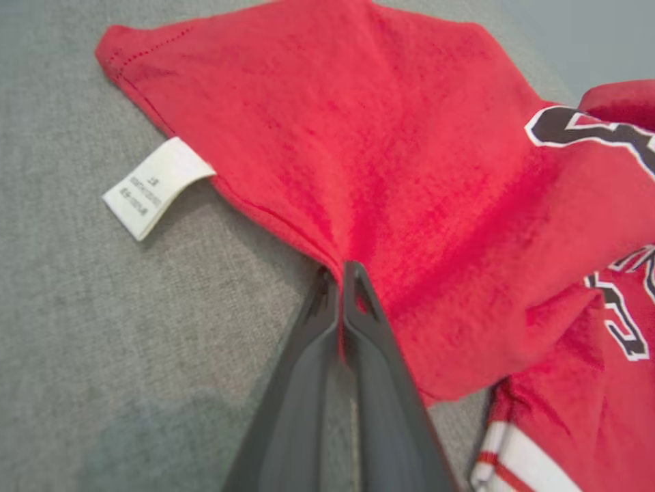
| depth to the surface at x=209, y=203 | 12 centimetres. |
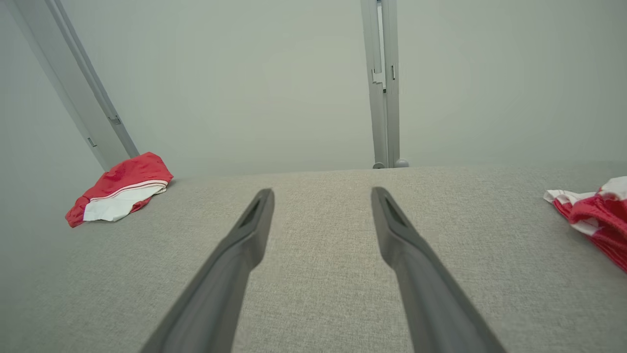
| depth to the surface at x=233, y=280 | 7 centimetres. |
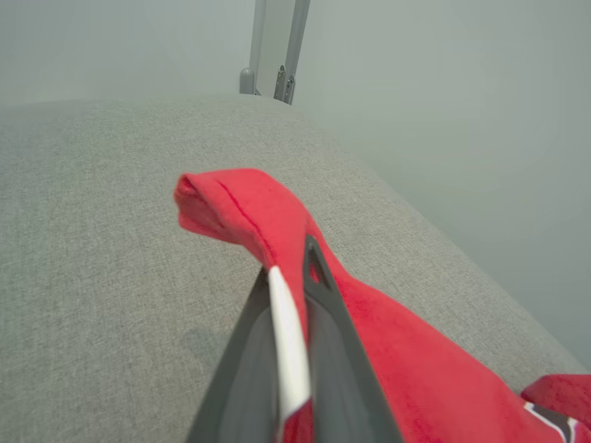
| depth to the surface at x=409, y=147 | 63 centimetres. |
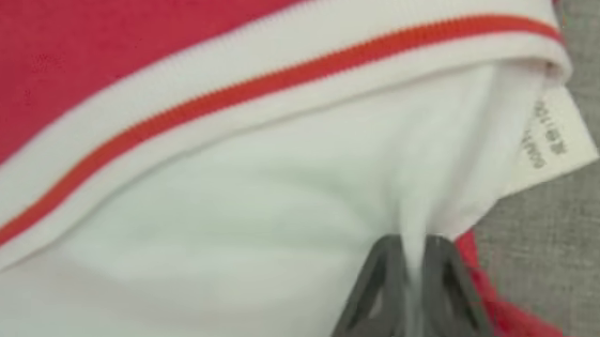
| depth to the surface at x=410, y=138 | 9 centimetres. |
